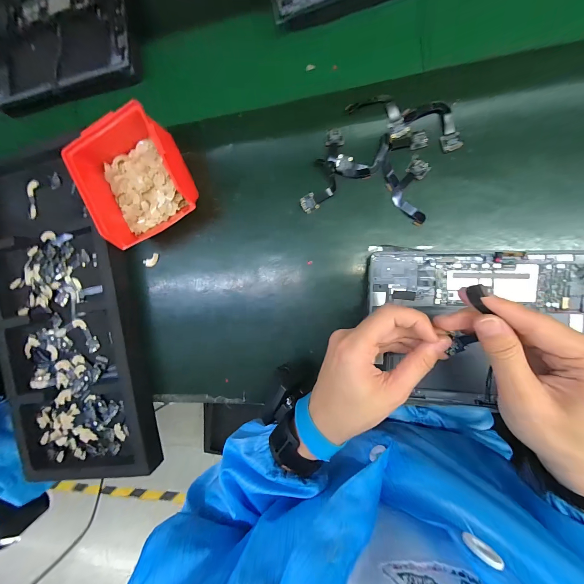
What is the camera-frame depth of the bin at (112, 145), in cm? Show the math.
Edges: (103, 115), (161, 232)
Real size across the view ≈ 16.6 cm
Size in pixels = sqrt((161 - 103)^2 + (232 - 115)^2) = 131 px
Focal length ≈ 260 px
Depth = focal length * real size / size in pixels = 260 * 16.6 / 131 = 32.9 cm
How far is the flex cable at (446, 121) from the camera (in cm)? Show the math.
Edges: (427, 103), (444, 153)
Real size across the view ≈ 6.1 cm
Size in pixels = sqrt((444 - 427)^2 + (153 - 103)^2) = 53 px
Depth = focal length * real size / size in pixels = 260 * 6.1 / 53 = 29.9 cm
